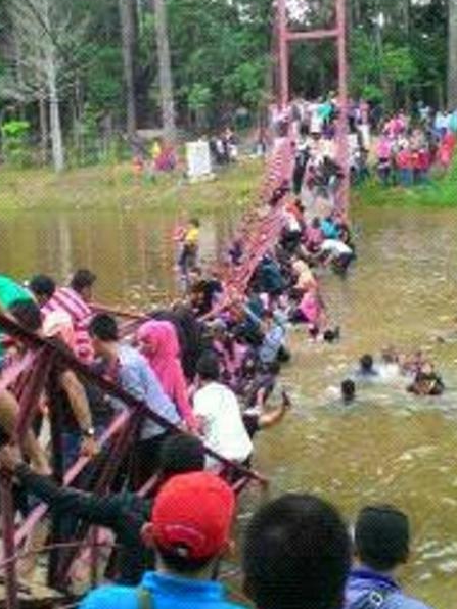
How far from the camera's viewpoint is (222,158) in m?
37.6

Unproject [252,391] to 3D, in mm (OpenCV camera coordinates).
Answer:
(189, 704, 10527)

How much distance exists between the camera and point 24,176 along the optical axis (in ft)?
138

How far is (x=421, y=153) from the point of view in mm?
32950

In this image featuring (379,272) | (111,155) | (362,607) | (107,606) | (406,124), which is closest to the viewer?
(107,606)

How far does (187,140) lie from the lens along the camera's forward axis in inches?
1681

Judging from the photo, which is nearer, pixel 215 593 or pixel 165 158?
pixel 215 593

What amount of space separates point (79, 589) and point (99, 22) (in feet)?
144

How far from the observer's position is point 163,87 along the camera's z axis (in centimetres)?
3872

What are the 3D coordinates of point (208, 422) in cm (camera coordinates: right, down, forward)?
(-12, 68, 748)

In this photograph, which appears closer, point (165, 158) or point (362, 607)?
point (362, 607)

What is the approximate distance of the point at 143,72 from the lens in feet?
152

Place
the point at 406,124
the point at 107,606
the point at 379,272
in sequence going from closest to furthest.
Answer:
the point at 107,606 → the point at 379,272 → the point at 406,124

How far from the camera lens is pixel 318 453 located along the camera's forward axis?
10763 mm

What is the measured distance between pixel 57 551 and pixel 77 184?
3501 centimetres

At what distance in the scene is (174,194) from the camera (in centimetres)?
3615

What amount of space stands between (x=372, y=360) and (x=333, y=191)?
12035 mm

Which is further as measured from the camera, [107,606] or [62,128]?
[62,128]

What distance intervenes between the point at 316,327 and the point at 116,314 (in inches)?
280

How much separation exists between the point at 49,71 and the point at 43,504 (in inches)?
1459

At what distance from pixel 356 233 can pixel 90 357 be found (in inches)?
825

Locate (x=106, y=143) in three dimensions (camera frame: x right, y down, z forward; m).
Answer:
(-3.99, -5.28, 42.79)

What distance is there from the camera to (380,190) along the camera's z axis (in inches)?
1283
